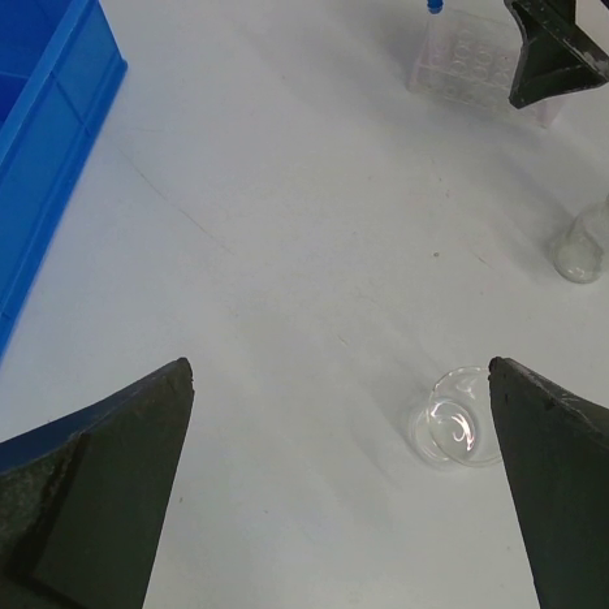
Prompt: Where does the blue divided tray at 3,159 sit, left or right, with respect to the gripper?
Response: Left

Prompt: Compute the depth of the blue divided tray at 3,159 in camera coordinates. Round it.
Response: 32 cm

